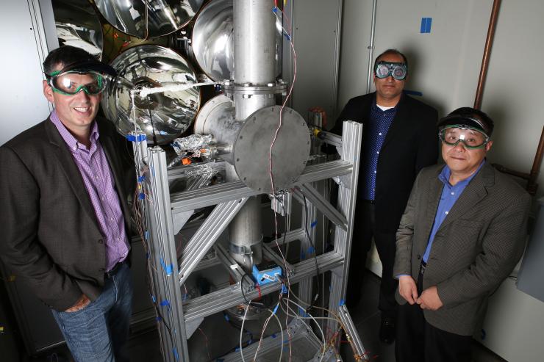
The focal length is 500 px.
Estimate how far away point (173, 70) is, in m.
2.304
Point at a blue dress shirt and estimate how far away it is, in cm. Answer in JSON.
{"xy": [447, 202], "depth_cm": 183.9}
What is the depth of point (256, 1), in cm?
162.6
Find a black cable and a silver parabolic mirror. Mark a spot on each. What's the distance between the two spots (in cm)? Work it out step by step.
Black cable: pixel (315, 256), depth ≈ 217.7 cm
Silver parabolic mirror: pixel (154, 105), depth ≈ 232.7 cm
Difference in the image plane ≈ 101.1 cm
Depth difference = 232.7 - 217.7 = 15.0 cm
Total distance = √(difference in the image plane² + depth difference²) = √(101.1² + 15.0²) = 102.2 cm
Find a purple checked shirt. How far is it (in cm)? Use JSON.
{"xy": [99, 190], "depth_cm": 173.7}
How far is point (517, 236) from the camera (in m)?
1.695
